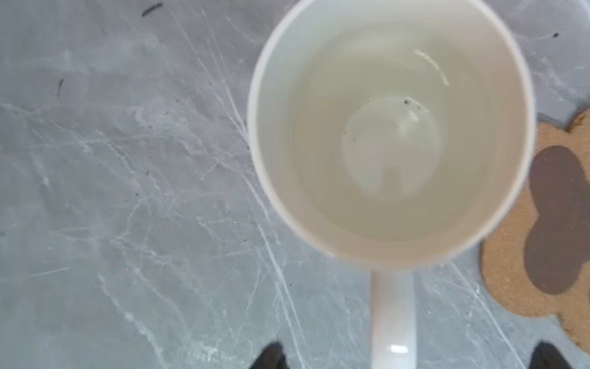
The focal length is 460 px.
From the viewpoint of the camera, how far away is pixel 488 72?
0.135m

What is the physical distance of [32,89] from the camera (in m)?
0.279

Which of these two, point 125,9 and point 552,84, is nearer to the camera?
point 552,84

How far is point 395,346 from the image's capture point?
13.6 centimetres

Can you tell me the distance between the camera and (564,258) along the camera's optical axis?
0.695 ft

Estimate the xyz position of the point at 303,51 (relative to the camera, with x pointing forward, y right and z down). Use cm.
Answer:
(14.5, 0.3, -3.9)

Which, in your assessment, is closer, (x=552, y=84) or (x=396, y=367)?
(x=396, y=367)

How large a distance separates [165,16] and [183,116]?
0.054 metres

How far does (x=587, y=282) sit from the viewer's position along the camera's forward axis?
0.686 ft

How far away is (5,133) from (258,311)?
157 mm

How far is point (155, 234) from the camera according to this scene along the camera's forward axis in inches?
10.32

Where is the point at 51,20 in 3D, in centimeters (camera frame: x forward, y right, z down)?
(27.9, -12.7, -8.5)

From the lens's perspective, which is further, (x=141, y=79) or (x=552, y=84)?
(x=141, y=79)

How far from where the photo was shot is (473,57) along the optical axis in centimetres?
13.9

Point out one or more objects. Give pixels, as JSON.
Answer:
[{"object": "white mug", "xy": [386, 118]}]

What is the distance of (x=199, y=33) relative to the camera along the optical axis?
26.3 centimetres

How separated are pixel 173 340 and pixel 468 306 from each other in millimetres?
144

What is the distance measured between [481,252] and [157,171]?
6.68 inches
